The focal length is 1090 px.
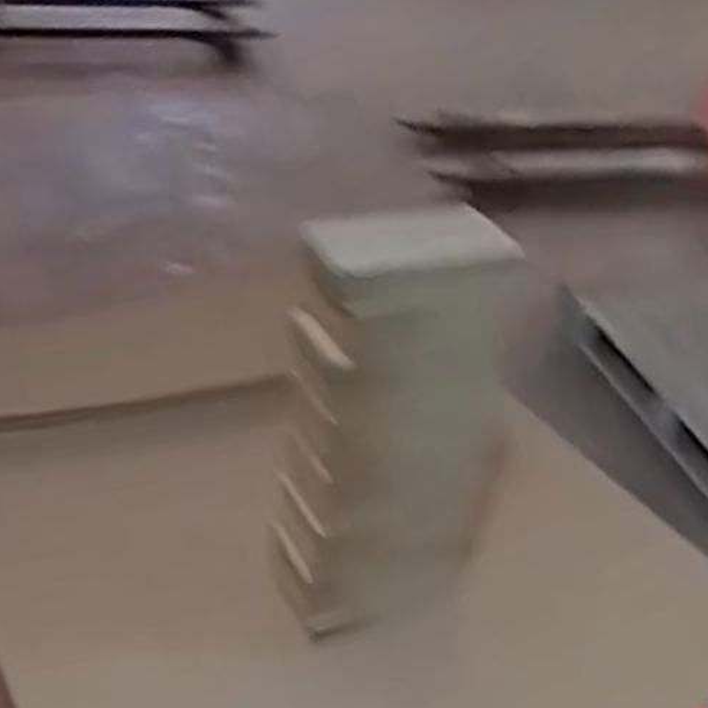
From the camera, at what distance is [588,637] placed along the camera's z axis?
103.2cm

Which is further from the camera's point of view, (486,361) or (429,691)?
(429,691)

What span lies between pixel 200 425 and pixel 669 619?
0.628 metres

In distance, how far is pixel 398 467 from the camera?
3.305 feet

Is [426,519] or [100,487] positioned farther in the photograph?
[100,487]

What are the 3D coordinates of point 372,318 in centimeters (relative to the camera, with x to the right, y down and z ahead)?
(1.5, -3.0, 92.0)

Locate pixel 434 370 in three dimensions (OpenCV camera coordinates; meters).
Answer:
(0.070, 0.015, 0.952)

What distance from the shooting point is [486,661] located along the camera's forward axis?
1042 mm

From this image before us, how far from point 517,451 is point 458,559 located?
0.126 metres

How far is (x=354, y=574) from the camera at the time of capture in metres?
1.056

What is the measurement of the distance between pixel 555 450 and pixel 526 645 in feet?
0.638

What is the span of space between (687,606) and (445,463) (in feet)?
0.971

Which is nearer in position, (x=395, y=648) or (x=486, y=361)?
(x=486, y=361)

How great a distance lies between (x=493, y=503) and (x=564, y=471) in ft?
0.237

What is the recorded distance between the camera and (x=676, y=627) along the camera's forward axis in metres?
1.078

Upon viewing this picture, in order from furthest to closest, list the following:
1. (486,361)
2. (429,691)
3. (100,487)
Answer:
(100,487), (429,691), (486,361)

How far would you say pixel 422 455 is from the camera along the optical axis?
100.0cm

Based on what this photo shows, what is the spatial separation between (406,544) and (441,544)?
3.3 centimetres

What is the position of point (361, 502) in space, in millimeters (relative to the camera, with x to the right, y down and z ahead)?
(8, 141, 1029)

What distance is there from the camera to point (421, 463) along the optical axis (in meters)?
1.004

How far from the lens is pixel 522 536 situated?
3.375 feet

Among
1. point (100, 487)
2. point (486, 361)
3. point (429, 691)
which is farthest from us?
point (100, 487)

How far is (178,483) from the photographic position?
1377 mm
